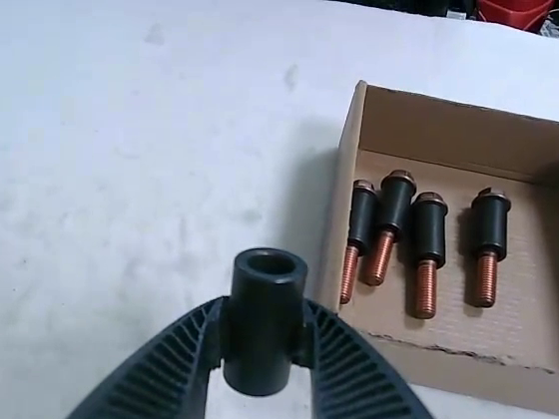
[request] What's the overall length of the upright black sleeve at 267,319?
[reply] 4.3 centimetres
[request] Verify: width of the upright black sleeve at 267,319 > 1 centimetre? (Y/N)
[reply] Y
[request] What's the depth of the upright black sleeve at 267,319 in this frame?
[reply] 12.1 centimetres
